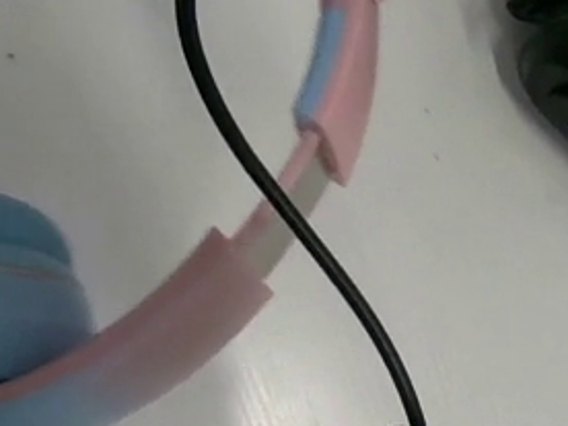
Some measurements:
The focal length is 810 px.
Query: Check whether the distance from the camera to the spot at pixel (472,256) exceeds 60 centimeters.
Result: no
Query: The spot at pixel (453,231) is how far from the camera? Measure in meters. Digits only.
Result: 0.409
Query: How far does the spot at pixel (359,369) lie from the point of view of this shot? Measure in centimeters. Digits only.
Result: 39.0
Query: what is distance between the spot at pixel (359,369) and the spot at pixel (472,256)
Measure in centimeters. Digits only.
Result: 8.3
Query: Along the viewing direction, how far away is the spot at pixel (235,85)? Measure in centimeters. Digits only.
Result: 40.7
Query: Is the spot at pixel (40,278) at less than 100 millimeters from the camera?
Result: no
